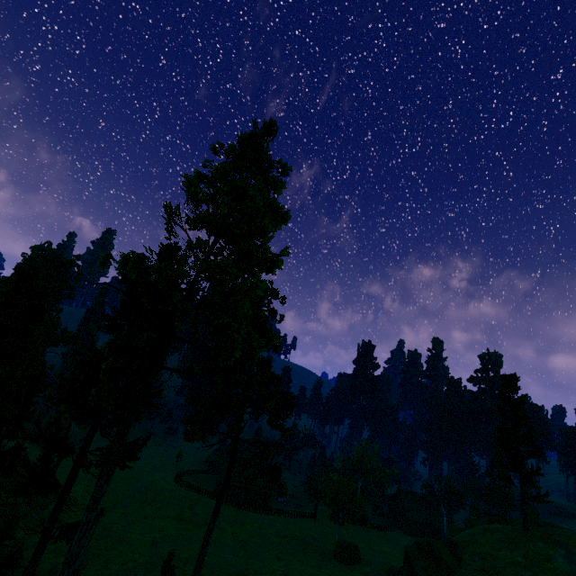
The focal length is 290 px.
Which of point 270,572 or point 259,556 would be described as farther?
point 259,556

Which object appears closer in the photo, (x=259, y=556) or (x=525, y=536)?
(x=525, y=536)

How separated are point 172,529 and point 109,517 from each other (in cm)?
918

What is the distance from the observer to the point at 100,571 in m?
29.9

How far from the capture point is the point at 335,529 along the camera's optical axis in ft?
184

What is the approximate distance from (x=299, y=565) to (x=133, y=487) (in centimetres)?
3418

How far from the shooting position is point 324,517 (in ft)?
203

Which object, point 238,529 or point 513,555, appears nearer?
point 513,555

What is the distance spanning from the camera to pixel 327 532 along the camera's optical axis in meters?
53.7

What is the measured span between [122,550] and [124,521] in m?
7.84

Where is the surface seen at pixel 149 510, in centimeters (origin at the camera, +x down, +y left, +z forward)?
(3575, 2217, 4622)

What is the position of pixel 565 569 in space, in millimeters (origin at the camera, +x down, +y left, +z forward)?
(25513, -25186, 26125)

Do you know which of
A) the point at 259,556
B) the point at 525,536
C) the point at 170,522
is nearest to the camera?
the point at 525,536

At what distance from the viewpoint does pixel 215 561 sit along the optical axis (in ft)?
119

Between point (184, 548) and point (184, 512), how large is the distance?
10.6 metres

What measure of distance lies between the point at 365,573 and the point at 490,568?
1806 centimetres

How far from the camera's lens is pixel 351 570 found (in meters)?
38.1

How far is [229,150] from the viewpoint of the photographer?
1067 inches

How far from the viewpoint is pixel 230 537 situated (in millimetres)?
44688

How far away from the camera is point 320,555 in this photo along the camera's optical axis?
42.6 meters

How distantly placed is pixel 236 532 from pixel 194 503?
8979 millimetres

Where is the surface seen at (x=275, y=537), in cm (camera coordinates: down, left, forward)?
(4103, 200, 4731)

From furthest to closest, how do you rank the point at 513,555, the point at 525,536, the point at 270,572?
the point at 270,572
the point at 525,536
the point at 513,555
